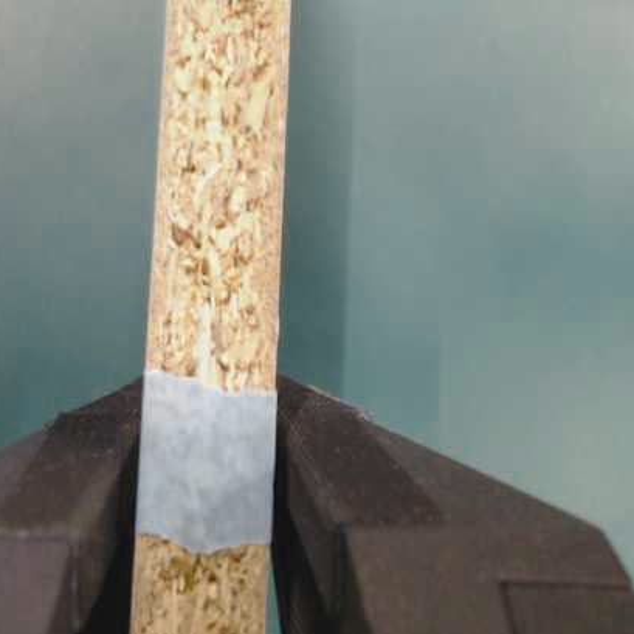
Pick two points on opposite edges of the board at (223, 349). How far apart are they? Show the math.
True span ≈ 1.4 cm
Endpoints: (146, 346), (276, 352)
Span in pixels = sqrt((276 - 146)^2 + (352 - 346)^2) = 130 px
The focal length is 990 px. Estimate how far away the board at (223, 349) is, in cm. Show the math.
Distance = focal length * true span / span in pixels = 990 * 1.4 / 130 = 10.7 cm
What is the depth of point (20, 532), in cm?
7.9
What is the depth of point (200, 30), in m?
0.116
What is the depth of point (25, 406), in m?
0.131
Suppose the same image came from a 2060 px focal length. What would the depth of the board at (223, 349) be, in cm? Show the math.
Distance = focal length * true span / span in pixels = 2060 * 1.4 / 130 = 22.2 cm
